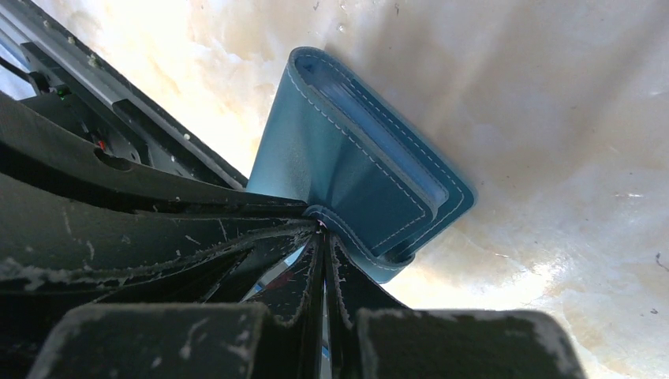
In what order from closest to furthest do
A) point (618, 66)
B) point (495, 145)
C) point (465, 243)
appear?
point (618, 66)
point (495, 145)
point (465, 243)

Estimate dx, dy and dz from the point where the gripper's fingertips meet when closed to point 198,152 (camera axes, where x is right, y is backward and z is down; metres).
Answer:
(-0.094, -0.095, -0.048)

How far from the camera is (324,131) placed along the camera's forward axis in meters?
0.116

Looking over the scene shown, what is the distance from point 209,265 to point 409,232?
0.213ft

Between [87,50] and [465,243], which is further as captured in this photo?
[87,50]

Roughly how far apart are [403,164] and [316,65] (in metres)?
0.045

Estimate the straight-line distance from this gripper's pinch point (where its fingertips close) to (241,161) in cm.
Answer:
7.8

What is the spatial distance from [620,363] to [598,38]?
4.01 inches

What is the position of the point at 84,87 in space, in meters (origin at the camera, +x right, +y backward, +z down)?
(-0.223, -0.300, -0.093)

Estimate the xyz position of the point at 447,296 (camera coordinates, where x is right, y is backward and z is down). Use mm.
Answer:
(48, -144, 44)

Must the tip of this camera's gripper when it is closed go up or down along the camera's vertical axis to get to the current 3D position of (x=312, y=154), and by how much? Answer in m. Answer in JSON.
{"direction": "up", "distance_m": 0.034}

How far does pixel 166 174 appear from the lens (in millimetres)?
100

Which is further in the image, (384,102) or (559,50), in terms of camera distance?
(384,102)

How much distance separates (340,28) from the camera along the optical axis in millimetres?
113

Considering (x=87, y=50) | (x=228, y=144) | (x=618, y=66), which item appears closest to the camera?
(x=618, y=66)

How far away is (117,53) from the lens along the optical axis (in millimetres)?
231

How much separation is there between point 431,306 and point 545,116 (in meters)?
0.099

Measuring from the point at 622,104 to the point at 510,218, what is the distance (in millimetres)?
43

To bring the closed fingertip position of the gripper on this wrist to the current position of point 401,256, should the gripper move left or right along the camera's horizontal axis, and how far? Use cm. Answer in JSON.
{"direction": "right", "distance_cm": 3.0}

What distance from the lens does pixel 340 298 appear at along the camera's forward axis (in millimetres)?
79

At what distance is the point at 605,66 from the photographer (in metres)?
0.076

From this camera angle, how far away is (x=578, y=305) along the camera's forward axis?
0.108m

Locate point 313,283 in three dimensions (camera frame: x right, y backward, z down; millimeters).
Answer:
(-6, -90, 24)

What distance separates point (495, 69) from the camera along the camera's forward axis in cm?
9.0

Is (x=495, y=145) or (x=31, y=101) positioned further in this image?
(x=31, y=101)

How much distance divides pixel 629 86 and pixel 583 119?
0.011 metres

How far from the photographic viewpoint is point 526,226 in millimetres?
106
